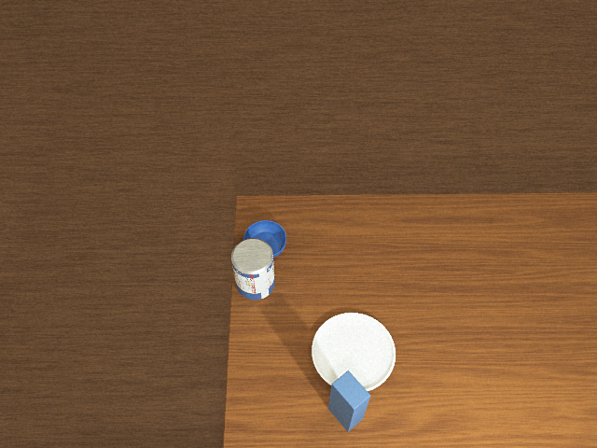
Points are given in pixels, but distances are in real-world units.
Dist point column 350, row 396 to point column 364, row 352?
18.1 centimeters
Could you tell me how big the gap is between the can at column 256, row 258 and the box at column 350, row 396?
23.2 centimeters
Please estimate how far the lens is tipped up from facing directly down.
33 deg
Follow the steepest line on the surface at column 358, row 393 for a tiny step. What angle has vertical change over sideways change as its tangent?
0 deg
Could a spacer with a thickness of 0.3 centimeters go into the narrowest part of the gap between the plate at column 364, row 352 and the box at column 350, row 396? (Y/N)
Y
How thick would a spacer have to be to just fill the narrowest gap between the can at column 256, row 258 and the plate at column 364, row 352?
11.7 centimeters
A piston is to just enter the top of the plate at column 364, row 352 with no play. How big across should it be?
14.1 centimeters
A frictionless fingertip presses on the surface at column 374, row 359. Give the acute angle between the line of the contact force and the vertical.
0 deg
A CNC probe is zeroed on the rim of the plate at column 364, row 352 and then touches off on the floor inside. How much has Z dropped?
0.9 centimeters
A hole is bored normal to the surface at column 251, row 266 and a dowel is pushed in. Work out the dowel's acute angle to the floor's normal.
1 deg
